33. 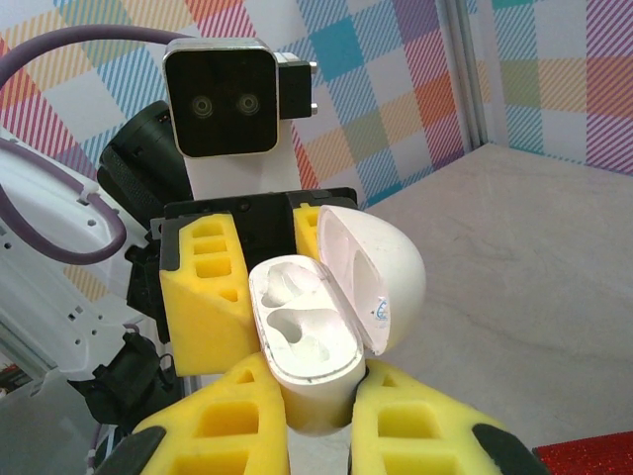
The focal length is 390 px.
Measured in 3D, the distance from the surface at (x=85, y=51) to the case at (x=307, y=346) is 69 centimetres.
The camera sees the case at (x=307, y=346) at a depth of 8 centimetres.
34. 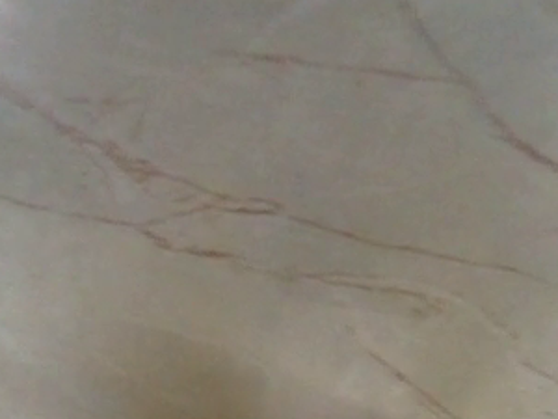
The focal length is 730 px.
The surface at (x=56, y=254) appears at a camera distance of 6 centimetres.
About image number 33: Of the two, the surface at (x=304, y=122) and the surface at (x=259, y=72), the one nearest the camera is the surface at (x=259, y=72).
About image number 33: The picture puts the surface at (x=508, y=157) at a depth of 75 centimetres.
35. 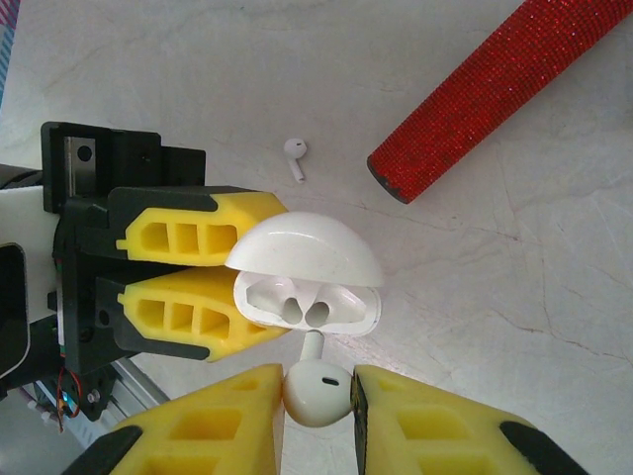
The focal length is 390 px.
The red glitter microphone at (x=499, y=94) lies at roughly 20 centimetres from the camera.
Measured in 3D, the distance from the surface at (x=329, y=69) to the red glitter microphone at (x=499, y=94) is 13 centimetres.
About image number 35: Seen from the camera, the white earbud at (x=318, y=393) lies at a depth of 9 centimetres.
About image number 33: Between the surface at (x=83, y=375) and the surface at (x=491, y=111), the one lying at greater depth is the surface at (x=491, y=111).
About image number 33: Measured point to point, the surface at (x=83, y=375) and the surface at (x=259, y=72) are 41 centimetres apart.
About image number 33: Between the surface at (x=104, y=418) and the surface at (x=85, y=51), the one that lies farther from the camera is the surface at (x=85, y=51).
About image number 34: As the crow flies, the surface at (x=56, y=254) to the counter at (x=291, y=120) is 2 centimetres.
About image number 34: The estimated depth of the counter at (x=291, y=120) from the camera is 5 centimetres.
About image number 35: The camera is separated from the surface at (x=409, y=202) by 24 centimetres.
